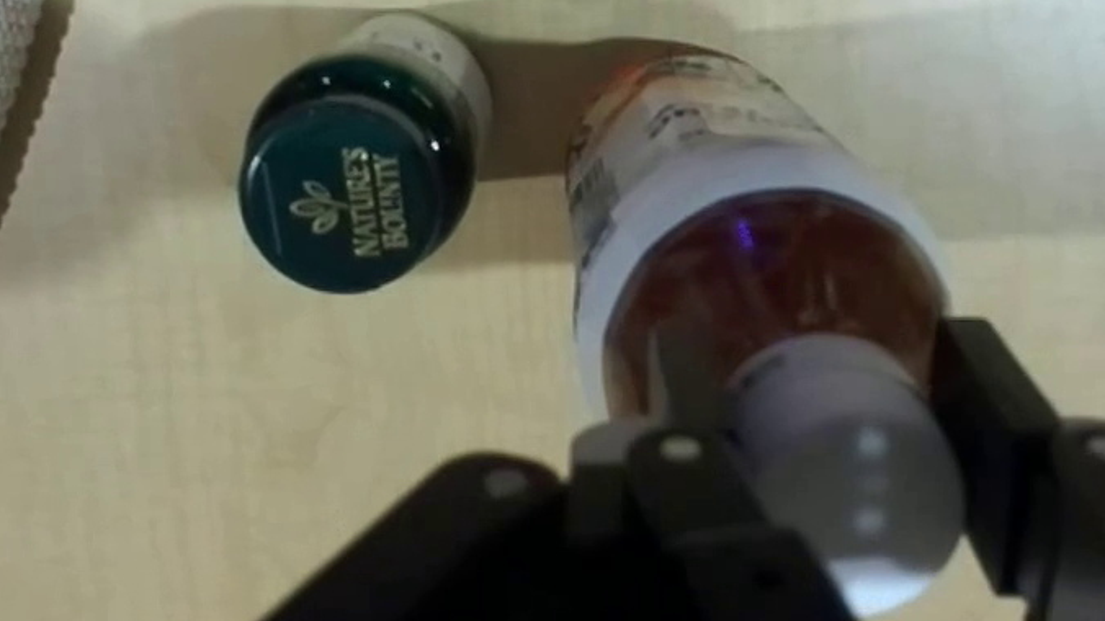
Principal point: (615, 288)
Prompt: Give the 3D coordinates of the bigger bottle relative to the camera origin, in inches, with the axis convention x forward, y right, z down.
Response: 7.5, 0.8, -0.3

